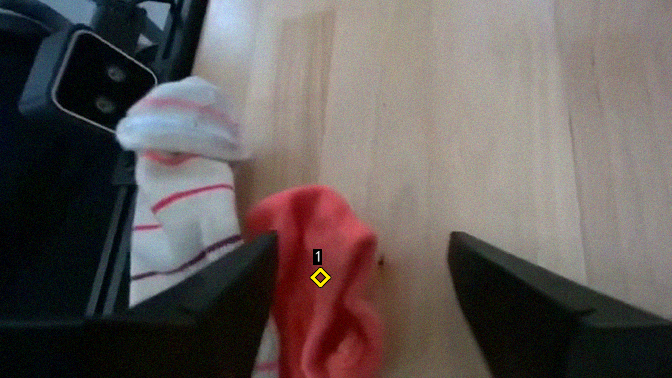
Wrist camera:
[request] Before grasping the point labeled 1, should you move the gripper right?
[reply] No
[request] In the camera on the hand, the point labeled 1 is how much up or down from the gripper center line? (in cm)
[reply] down 0.5
